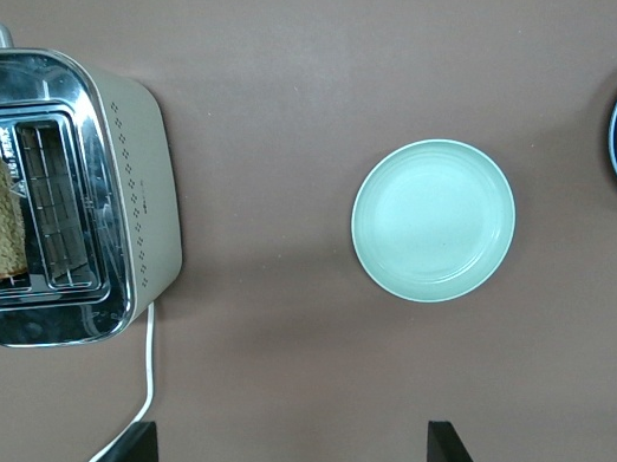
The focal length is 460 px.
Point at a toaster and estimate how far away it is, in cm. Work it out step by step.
Pixel: (76, 129)
Endpoints: (45, 49), (77, 344)
Apparent span = sqrt((77 - 45)^2 + (344 - 49)^2) = 297 px
True span ≈ 24.6 cm
Depth = focal length * true span / apparent span = 460 * 24.6 / 297 = 38.1 cm
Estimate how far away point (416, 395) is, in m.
0.628
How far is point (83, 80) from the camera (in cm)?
35.9
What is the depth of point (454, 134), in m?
0.551
